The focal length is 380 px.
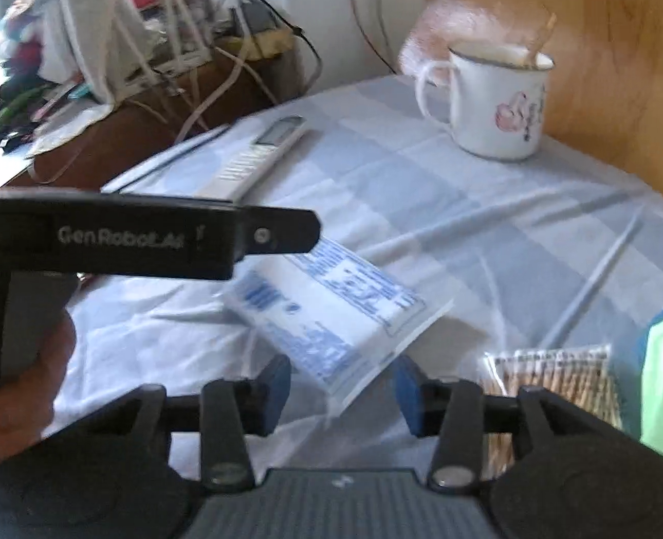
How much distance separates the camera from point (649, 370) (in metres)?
0.115

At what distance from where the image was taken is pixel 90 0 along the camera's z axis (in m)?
0.329

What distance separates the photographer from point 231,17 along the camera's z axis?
0.484 m

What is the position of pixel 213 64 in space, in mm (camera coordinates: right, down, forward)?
(-182, -313, 507)

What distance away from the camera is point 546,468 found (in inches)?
2.03

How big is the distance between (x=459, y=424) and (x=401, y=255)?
15.6 centimetres

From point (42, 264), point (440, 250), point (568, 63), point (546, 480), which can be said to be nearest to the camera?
point (546, 480)

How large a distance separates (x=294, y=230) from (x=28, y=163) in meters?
0.573

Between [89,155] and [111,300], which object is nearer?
[111,300]

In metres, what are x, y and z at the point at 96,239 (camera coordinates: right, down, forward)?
(-0.062, -0.008, 0.088)

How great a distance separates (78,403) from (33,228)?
161 mm

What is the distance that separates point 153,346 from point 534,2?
1.587 feet

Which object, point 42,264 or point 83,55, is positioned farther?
point 83,55

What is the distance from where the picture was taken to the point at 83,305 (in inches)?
9.71

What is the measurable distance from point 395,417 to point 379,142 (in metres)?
0.242

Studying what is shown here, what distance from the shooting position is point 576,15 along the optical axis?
270 mm

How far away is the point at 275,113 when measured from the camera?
403 mm

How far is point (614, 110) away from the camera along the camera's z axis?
28.3 centimetres

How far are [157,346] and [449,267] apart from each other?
0.177 meters

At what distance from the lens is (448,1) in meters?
0.395

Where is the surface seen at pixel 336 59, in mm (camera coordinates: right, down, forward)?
(7, -346, 566)

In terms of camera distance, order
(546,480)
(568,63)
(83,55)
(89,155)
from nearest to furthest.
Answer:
(546,480) < (568,63) < (83,55) < (89,155)

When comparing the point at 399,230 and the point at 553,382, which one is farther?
the point at 399,230
